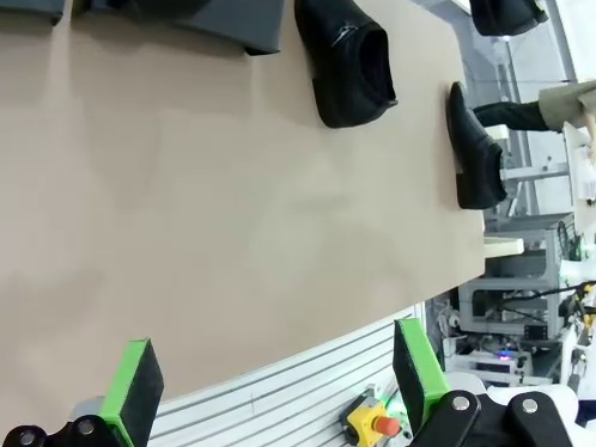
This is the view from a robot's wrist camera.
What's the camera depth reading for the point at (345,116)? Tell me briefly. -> Somewhere near 56.6 cm.
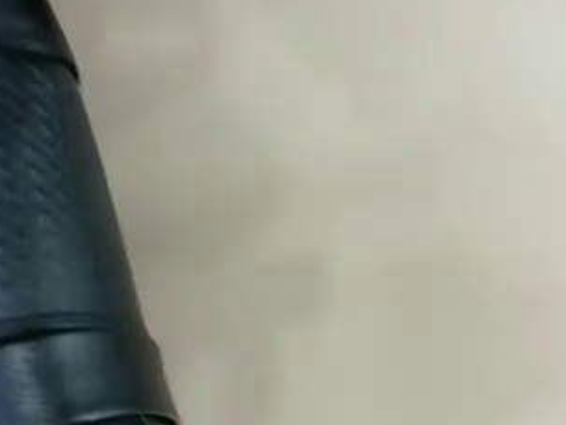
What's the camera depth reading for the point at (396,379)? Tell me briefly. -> Somewhere near 27.4 cm.
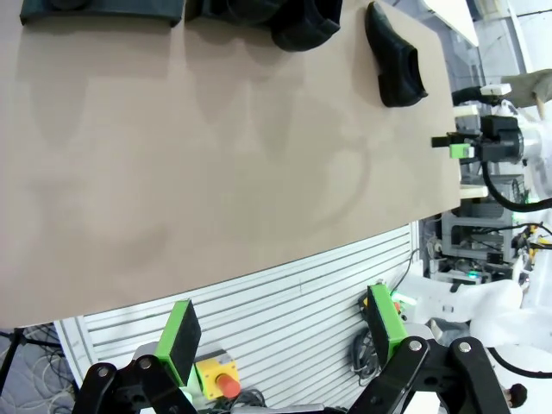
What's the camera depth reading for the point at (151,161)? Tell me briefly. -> Somewhere near 38.9 cm.
